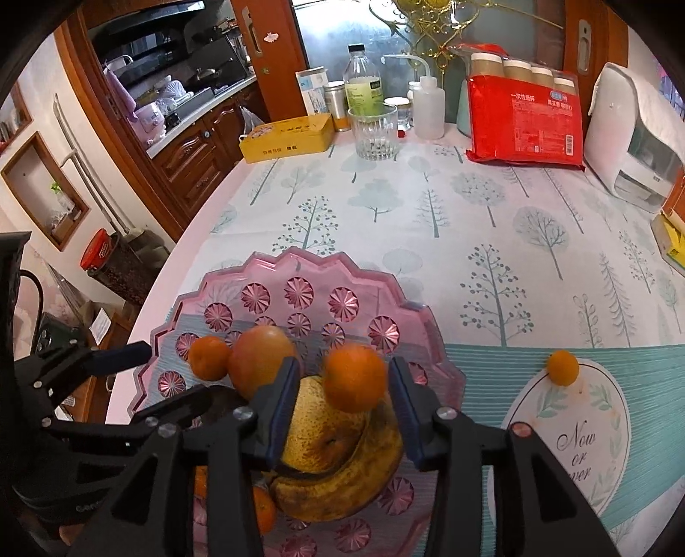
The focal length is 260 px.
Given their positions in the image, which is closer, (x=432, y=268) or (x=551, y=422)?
(x=551, y=422)

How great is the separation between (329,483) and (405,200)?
0.335 meters

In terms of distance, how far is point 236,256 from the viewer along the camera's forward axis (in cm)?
33.2

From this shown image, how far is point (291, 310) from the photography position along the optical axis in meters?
0.236

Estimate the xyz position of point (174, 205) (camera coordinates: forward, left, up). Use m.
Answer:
(0.974, 0.777, 0.414)

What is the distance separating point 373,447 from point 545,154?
1.699ft

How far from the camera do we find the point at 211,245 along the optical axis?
1.171 ft

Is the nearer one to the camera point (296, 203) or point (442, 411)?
point (442, 411)

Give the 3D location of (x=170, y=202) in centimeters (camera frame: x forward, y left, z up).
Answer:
(94.2, 78.4, 41.6)

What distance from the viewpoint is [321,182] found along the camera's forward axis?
388 mm

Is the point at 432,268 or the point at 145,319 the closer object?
the point at 432,268

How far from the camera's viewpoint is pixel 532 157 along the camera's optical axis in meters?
0.321

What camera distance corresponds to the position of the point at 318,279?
221 millimetres

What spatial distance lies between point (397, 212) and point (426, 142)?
0.735ft

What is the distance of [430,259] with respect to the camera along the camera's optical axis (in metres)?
0.280

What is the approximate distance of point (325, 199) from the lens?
0.362 meters

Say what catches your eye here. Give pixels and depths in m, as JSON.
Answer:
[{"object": "pink scalloped fruit tray", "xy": [299, 266], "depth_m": 0.223}, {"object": "pear", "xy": [316, 428], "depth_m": 0.144}, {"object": "small orange", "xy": [562, 367], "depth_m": 0.168}]

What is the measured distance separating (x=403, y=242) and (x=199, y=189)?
133.3 cm
